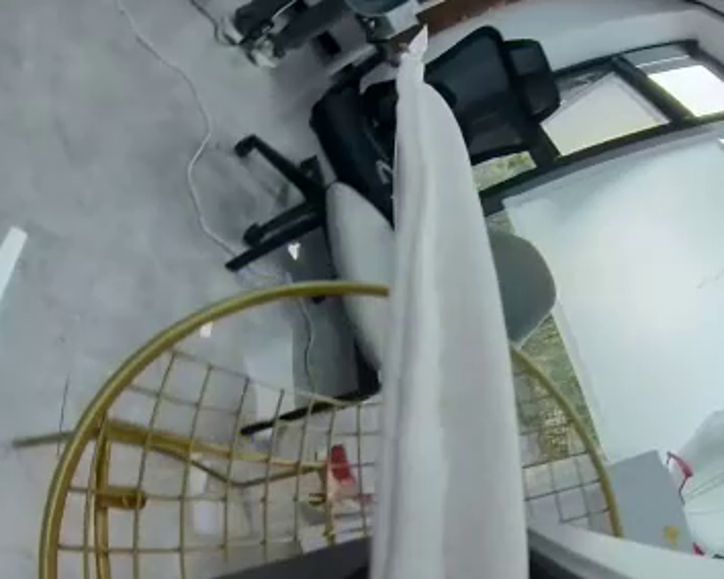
Seen from the camera, the spot at pixel (610, 213) lies at a depth of 109.1 cm.
For the spot at pixel (534, 197) versus the spot at pixel (675, 410), closer to the camera is the spot at pixel (675, 410).
Comparing how far the spot at pixel (559, 252) and the spot at pixel (305, 383) are from the camera, the nearer is the spot at pixel (305, 383).
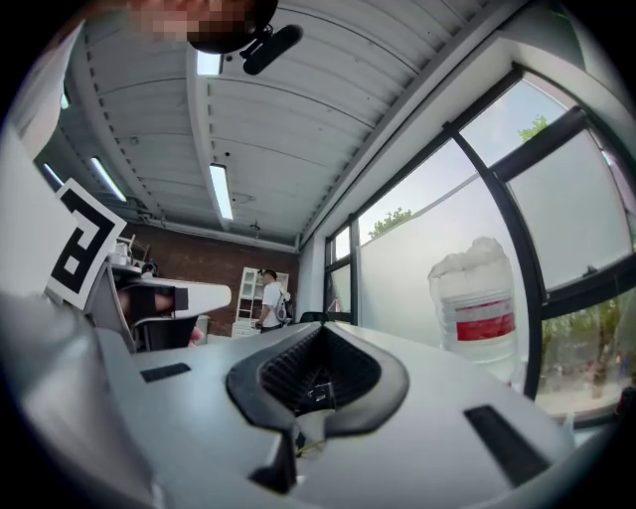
Seen from the camera, the spot at pixel (403, 121) lies at a depth of 94.2 cm.
For the spot at pixel (325, 205) versus the spot at pixel (286, 166), closer to the camera is the spot at pixel (286, 166).
Comparing how far the spot at pixel (295, 118) and the spot at pixel (295, 241) are from the camera, the nearer is the spot at pixel (295, 118).
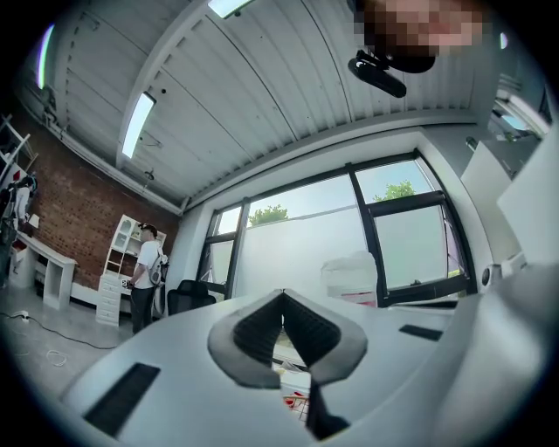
Seen from the camera, the spot at pixel (288, 255) lies at a depth of 139.3 cm.
For the spot at pixel (271, 140) versus the spot at pixel (210, 212), closer to the camera is the spot at pixel (271, 140).
